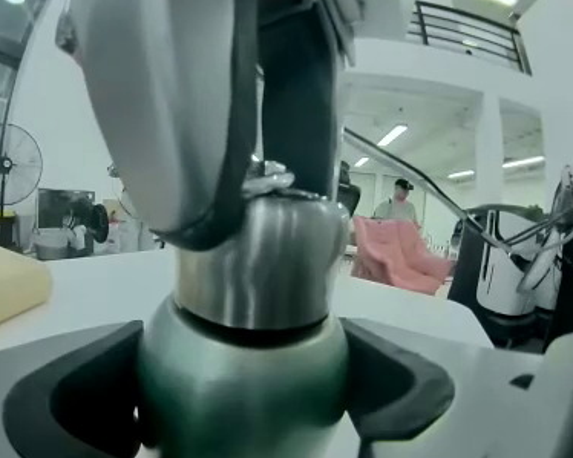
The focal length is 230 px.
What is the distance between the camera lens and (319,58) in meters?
0.08

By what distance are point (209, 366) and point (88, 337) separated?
0.05m

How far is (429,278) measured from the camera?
181.0 cm

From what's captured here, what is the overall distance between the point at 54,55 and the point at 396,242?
4.63 m

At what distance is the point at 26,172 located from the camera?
1549 mm

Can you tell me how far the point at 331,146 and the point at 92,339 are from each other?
0.369 feet

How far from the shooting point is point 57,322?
143 millimetres

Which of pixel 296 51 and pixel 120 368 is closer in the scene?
pixel 120 368

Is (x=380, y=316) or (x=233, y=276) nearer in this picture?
(x=233, y=276)

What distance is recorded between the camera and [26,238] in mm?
1646

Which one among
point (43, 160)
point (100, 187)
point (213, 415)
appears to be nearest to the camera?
point (213, 415)

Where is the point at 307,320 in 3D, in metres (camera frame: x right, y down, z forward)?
(0.007, 0.027, 0.068)

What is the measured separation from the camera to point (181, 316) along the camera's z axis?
0.06 meters

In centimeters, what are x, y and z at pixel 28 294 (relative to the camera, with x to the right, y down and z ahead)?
(-24.6, 7.3, 13.7)

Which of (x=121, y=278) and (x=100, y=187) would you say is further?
(x=100, y=187)

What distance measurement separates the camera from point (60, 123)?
77.17 inches

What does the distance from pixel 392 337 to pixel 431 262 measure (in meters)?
2.10

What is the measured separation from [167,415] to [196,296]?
41 millimetres

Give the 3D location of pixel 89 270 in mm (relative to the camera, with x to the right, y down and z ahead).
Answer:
(-303, 72, 279)

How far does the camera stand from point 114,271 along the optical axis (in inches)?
11.77

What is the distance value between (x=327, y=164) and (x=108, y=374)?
0.11 metres

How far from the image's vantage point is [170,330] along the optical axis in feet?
0.20

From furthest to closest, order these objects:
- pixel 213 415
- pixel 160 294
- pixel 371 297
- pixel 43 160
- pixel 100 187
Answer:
pixel 100 187 > pixel 43 160 > pixel 371 297 > pixel 160 294 > pixel 213 415
